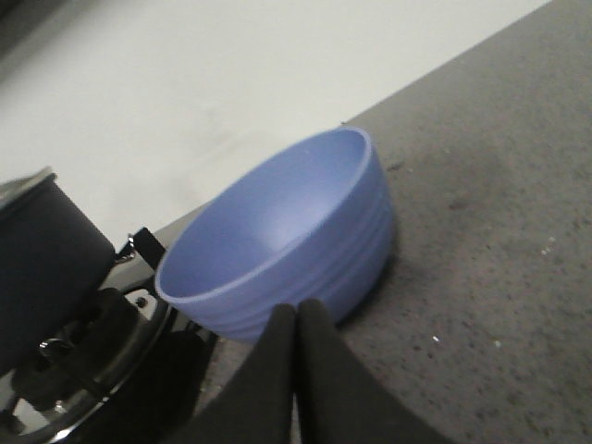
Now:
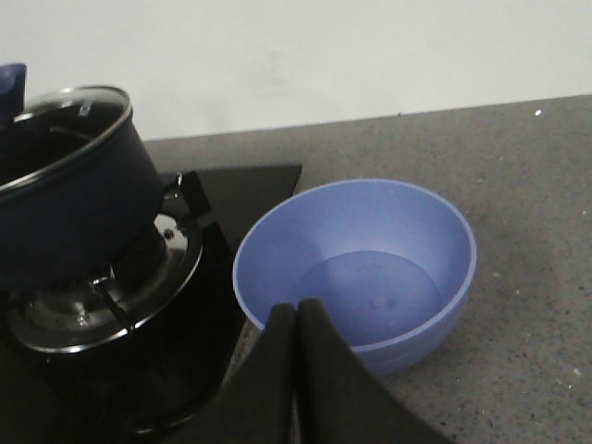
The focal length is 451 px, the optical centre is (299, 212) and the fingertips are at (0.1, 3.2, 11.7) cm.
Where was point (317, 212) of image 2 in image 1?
[249, 204]
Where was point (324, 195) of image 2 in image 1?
[249, 185]
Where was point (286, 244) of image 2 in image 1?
[227, 246]
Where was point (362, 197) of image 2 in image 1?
[286, 172]
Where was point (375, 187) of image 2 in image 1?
[292, 155]
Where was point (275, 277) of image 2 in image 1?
[227, 280]
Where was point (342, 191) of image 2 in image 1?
[266, 174]
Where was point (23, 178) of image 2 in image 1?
out of view
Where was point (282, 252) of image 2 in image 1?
[224, 253]
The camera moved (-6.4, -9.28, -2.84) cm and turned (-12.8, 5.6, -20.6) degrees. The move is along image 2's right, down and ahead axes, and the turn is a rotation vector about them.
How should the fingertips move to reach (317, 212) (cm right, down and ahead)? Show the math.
In image 1: (249, 204)
Lens distortion: small
With the camera's turn undone = (249, 204) rotated by (12.8, -5.6, 20.6) degrees = (227, 76)
Shift in y = 76 - 212 = -136 px
Pixels from centre = 76 - 212 = -136 px
Depth = (focal length × move down - pixels from centre × move ahead) / shift = (451 × (-9.28) - (-136) × (-2.84)) / (-136) = (-4185.28 - 386.24) / (-136) = -4571.52 / (-136) = 33.6 cm
Right of the camera = (x - centre x) × depth / focal length = (317 - 299) × 33.6 / 451 = 1.3 cm
Down from the camera = (y - centre y) × depth / focal length = (212 - 212) × 33.6 / 451 = 0.0 cm
Offset = (right, down, depth) - fingertips = (1.3, 0.0, 33.6) - (0.1, 3.2, 11.7) = (1.2, -3.2, 21.9) cm
If I closed now, would that point be between the fingertips? no
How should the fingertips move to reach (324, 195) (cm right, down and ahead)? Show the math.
In image 1: (249, 185)
Lens distortion: small
With the camera's turn undone = (249, 185) rotated by (12.8, -5.6, 20.6) degrees = (234, 56)
Shift in y = 56 - 195 = -139 px
Pixels from centre = 56 - 212 = -156 px
Depth = (focal length × move down - pixels from centre × move ahead) / shift = (451 × (-9.28) - (-156) × (-2.84)) / (-139) = (-4185.28 - 443.04) / (-139) = -4628.32 / (-139) = 33.3 cm
Right of the camera = (x - centre x) × depth / focal length = (324 - 299) × 33.3 / 451 = 1.8 cm
Down from the camera = (y - centre y) × depth / focal length = (195 - 212) × 33.3 / 451 = -1.3 cm
Offset = (right, down, depth) - fingertips = (1.8, -1.3, 33.3) - (0.1, 3.2, 11.7) = (1.7, -4.5, 21.6) cm
If I closed now, would that point be between the fingertips? no
